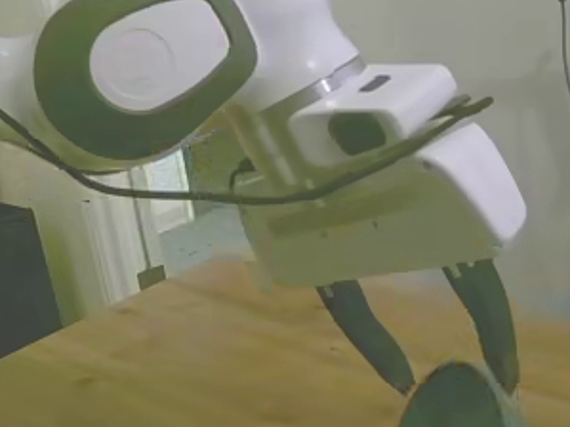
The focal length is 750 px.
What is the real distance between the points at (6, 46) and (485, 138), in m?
0.29
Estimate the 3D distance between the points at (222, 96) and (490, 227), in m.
0.15
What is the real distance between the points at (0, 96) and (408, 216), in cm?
25.3
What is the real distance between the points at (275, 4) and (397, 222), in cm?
13.8
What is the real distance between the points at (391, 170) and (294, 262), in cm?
13.1
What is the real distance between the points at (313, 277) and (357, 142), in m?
0.13
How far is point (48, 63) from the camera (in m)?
0.35
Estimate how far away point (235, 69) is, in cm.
37.9
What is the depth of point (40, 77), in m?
0.35
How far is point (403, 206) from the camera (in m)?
0.42
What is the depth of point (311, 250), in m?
0.48
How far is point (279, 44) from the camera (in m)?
0.40
